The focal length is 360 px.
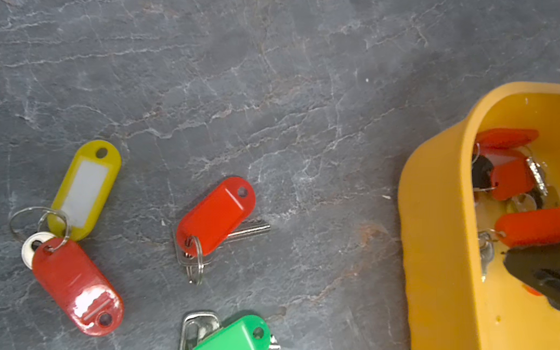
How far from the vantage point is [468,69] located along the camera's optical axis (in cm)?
27.7

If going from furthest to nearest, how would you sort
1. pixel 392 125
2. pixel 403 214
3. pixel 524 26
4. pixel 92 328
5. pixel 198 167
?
pixel 524 26, pixel 392 125, pixel 403 214, pixel 198 167, pixel 92 328

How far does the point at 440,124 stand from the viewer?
0.259 m

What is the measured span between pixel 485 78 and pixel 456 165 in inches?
5.56

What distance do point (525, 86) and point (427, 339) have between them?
13.2 centimetres

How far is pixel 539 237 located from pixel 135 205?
0.214 m

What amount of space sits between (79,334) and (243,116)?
0.440 feet

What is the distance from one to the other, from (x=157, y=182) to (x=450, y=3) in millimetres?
243

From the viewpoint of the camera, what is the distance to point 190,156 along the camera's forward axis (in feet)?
0.641

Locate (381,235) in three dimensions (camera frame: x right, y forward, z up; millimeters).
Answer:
(61, 226, -36)

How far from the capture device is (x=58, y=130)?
0.575ft

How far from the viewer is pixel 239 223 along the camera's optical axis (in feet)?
0.644

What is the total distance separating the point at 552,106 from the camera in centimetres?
21.8

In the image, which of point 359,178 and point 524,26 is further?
point 524,26

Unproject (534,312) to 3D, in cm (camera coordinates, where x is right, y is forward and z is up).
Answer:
(17.3, 25.3, -8.9)

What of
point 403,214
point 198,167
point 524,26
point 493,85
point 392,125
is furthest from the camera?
point 524,26

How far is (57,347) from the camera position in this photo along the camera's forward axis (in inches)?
6.20

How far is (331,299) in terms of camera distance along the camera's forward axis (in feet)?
0.679

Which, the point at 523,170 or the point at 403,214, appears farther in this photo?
the point at 523,170

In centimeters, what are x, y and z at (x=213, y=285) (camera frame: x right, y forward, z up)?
(-3.5, 18.7, -5.5)

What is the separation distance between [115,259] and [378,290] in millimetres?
149

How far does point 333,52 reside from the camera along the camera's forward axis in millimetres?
239
